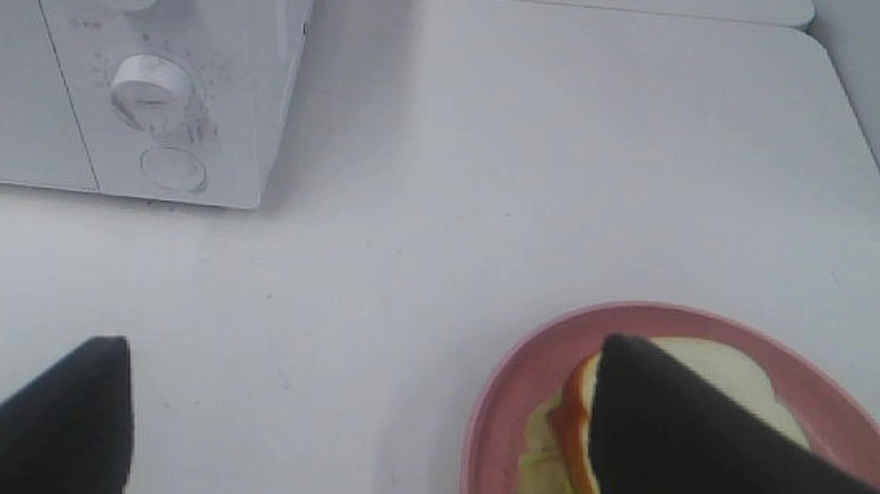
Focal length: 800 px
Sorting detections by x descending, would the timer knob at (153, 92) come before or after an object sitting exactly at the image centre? After
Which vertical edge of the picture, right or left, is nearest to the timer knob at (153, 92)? Left
